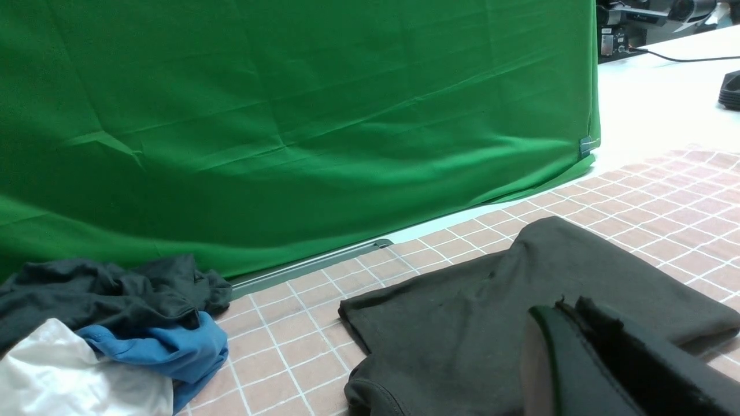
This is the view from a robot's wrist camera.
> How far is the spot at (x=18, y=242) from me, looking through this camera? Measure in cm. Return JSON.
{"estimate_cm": 55.7}
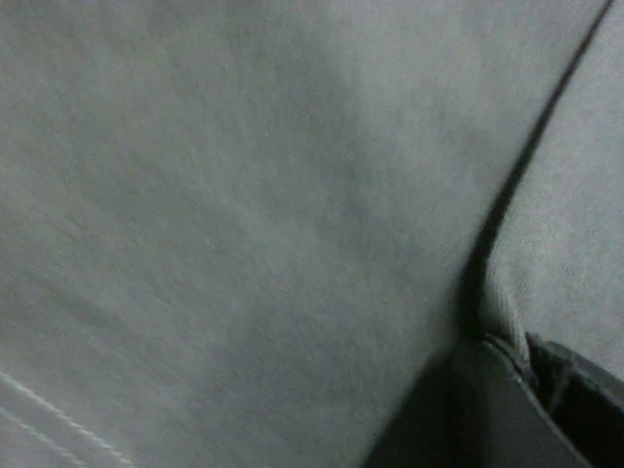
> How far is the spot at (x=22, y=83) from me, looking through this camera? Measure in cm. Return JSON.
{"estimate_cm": 11.2}
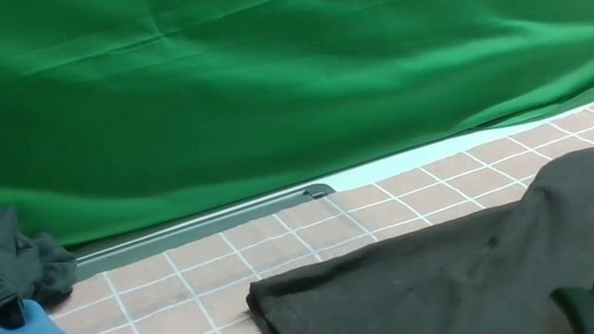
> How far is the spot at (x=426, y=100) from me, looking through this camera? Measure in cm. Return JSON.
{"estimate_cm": 77.5}
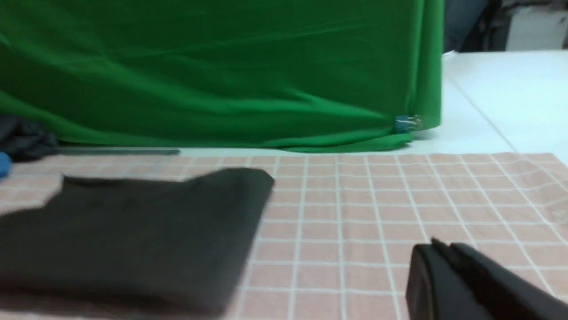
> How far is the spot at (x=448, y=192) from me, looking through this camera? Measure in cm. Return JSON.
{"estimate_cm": 54.9}
